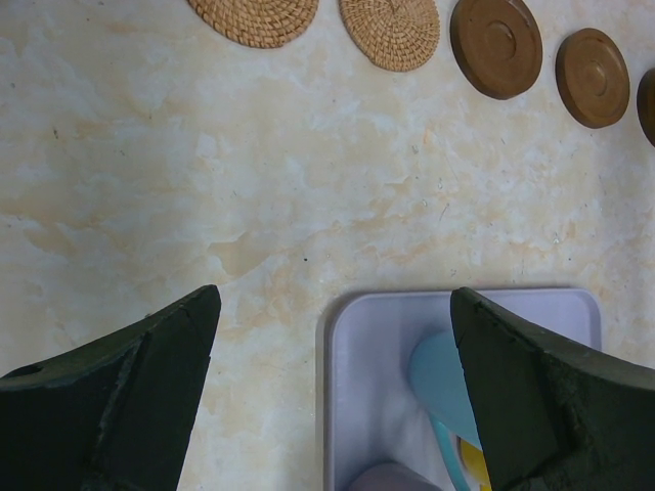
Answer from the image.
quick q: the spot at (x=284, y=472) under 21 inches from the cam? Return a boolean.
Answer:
true
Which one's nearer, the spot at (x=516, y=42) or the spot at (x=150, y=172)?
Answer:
the spot at (x=150, y=172)
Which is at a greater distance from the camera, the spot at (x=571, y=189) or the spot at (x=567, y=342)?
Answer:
the spot at (x=571, y=189)
